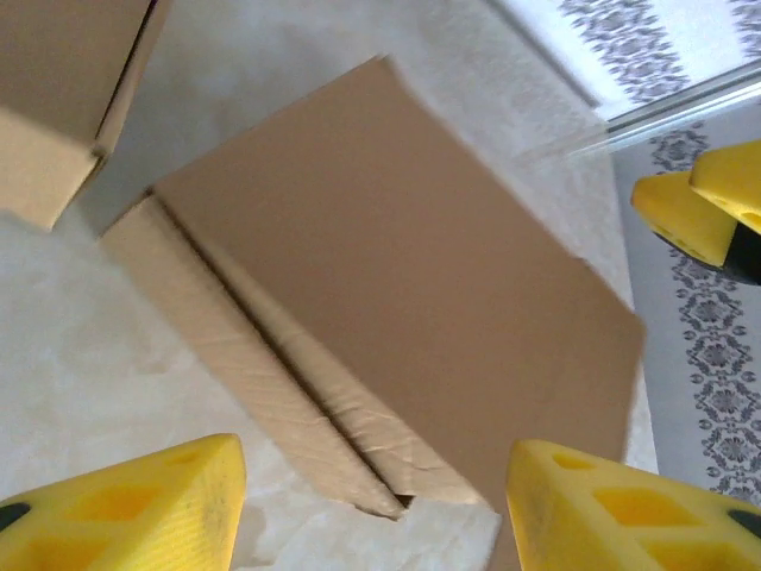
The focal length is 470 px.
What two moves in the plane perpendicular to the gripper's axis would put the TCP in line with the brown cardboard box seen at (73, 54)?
Left 0.083 m, then up 0.074 m.

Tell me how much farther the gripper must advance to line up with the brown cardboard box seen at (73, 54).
About 0.072 m.

